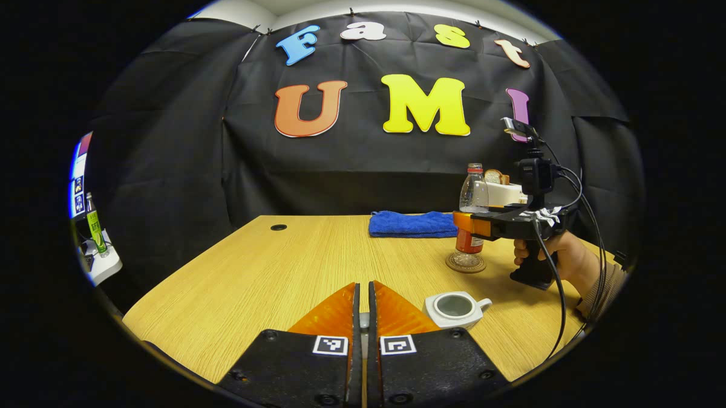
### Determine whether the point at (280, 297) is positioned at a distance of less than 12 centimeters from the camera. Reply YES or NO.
NO

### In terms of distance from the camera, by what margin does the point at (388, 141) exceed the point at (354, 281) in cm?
approximately 33.7 centimeters

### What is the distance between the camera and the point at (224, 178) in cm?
approximately 64.7 centimeters

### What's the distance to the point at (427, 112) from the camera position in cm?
approximately 60.1 centimeters

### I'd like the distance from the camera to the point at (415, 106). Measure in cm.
approximately 60.1 centimeters

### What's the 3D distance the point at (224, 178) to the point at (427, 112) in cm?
approximately 84.9 centimeters

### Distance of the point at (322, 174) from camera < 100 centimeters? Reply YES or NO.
YES

